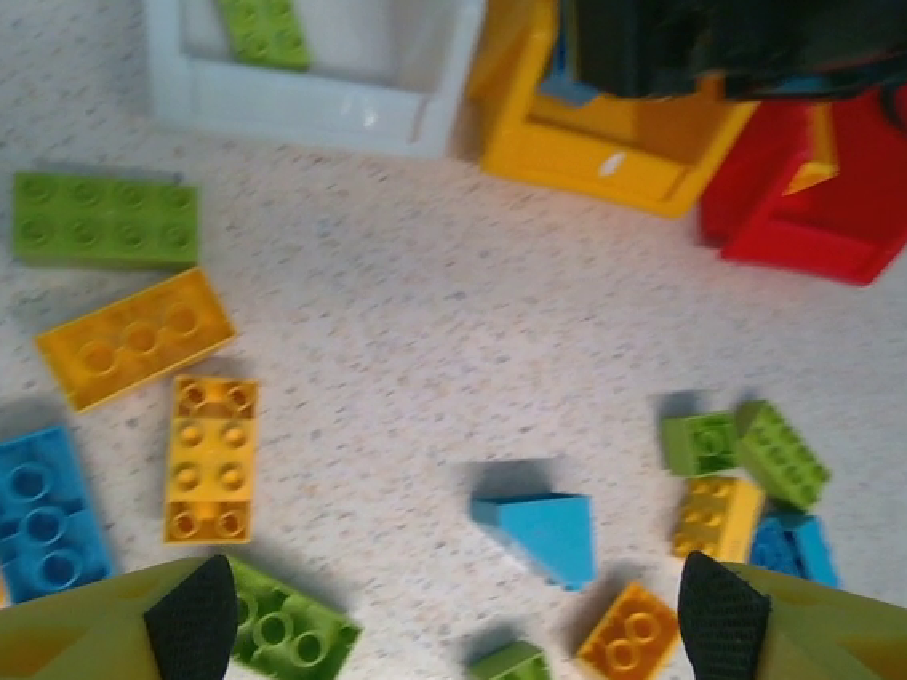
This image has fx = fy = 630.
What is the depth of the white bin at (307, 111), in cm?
24.0
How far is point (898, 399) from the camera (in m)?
0.425
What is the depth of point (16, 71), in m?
0.247
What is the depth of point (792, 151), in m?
0.301
